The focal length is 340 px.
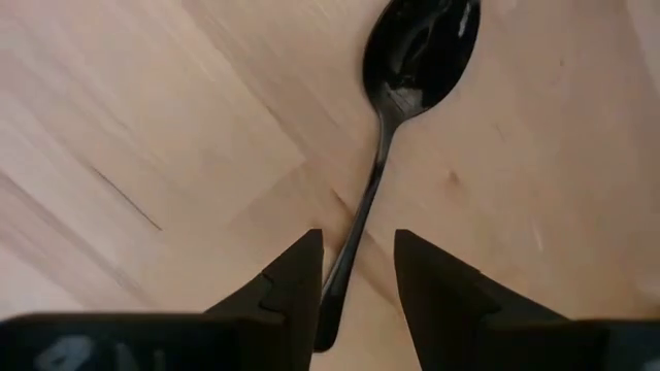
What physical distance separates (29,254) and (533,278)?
225 millimetres

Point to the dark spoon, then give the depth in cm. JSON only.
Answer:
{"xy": [414, 62], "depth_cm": 12.4}

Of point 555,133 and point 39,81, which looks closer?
point 39,81

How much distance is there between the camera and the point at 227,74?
122 mm

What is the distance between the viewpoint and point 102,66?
0.380 feet

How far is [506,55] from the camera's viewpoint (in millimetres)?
131

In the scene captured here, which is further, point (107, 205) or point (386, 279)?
point (386, 279)

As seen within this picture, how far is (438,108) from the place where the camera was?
5.29 inches

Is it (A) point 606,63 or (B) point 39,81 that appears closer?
(B) point 39,81

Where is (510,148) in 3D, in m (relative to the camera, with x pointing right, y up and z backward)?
(0.078, 0.015, -0.143)

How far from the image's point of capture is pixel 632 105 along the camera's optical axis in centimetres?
14.4

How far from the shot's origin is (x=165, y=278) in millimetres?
143

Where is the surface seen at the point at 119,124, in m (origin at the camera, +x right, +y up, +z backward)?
(-0.077, 0.022, -0.122)

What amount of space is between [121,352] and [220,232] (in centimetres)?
10.7

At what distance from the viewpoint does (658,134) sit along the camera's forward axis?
0.491 feet

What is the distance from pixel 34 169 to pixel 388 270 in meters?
0.147

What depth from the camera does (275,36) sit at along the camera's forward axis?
12.0 centimetres

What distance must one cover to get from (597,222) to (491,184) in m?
0.062
